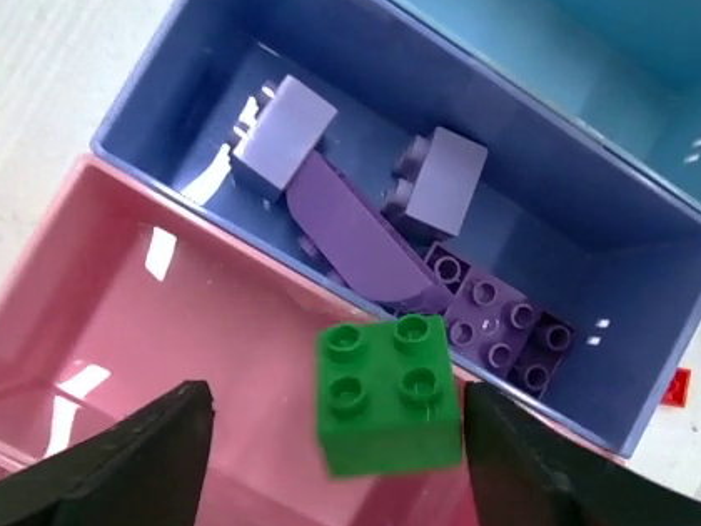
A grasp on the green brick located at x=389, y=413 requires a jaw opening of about 30 mm.
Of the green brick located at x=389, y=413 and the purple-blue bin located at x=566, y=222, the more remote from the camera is the purple-blue bin.
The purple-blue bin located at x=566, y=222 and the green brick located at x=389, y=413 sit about 138 mm from each other.
